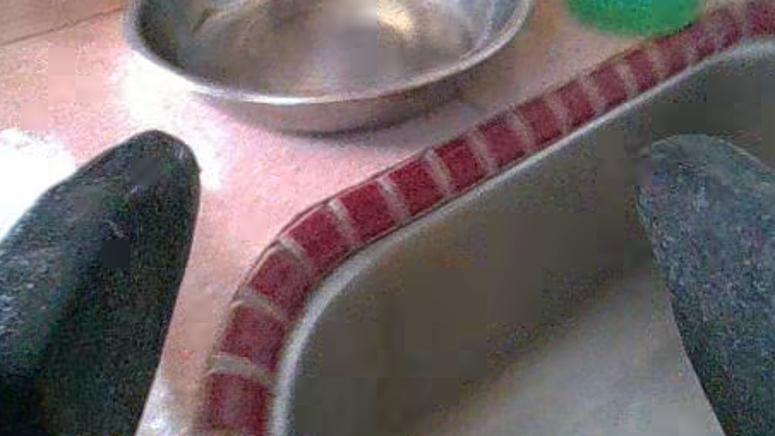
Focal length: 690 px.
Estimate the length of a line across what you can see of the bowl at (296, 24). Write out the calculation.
Physical size ≈ 15.2 cm
Edge pixels: (127, 24), (522, 24)
Apparent size = 522 − 127 = 395 px
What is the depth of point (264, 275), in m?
0.204
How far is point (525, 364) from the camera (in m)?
0.317
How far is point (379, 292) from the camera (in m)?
0.233
